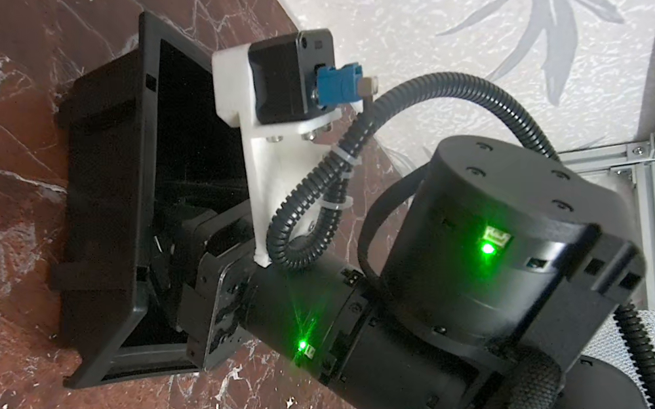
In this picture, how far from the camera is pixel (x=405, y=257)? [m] 0.174
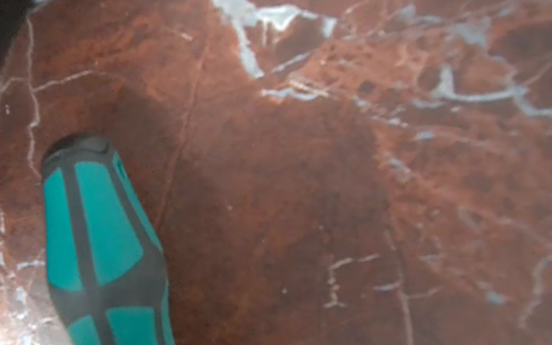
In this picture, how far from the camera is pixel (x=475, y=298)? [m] 0.110
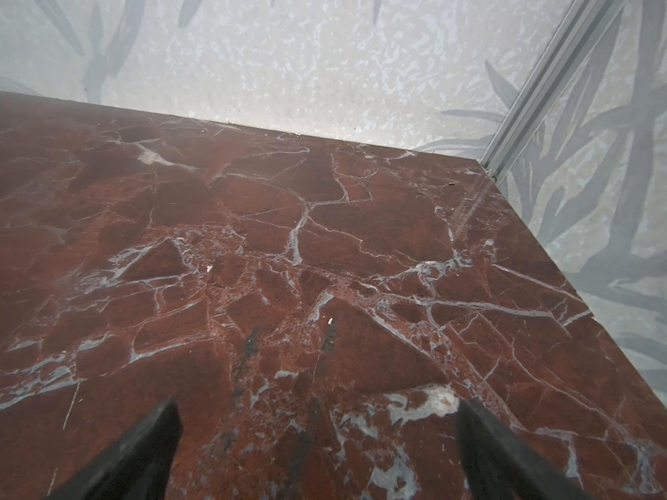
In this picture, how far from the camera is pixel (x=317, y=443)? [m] 0.155
